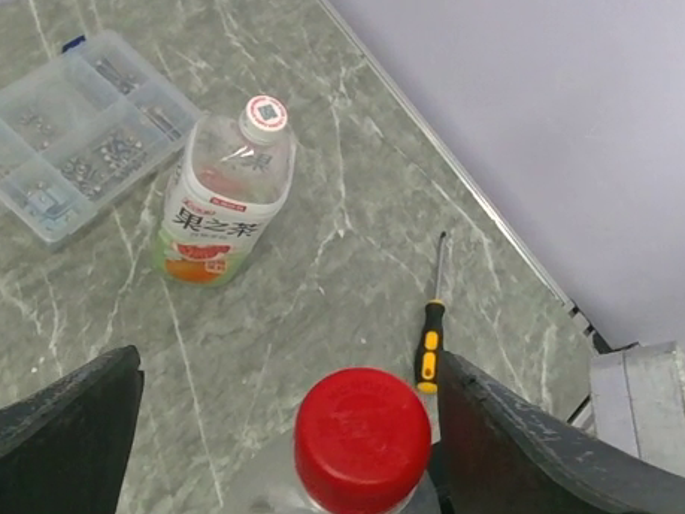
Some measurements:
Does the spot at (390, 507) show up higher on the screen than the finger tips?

No.

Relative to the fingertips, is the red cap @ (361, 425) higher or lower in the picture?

In the picture, the red cap @ (361, 425) appears lower than the fingertips.

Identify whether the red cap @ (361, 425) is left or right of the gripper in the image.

My answer: right.

